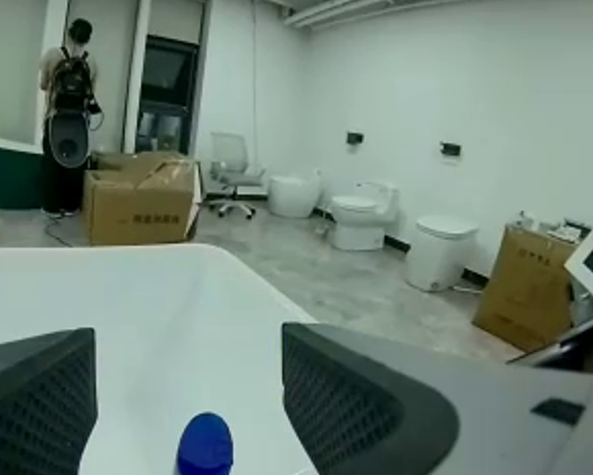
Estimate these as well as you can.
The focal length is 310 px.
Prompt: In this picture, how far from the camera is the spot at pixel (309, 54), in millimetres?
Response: The spot at pixel (309, 54) sits about 3983 millimetres away.

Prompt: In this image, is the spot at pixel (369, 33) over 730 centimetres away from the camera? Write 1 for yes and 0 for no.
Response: 0

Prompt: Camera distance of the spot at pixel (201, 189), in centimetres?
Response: 220.2 centimetres or so.

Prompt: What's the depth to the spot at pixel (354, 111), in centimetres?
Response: It's 358.3 centimetres away.

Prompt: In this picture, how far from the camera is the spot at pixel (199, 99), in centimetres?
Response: 338.2 centimetres, roughly.

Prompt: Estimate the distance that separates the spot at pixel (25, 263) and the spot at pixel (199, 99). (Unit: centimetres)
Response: Close to 337.7 centimetres.

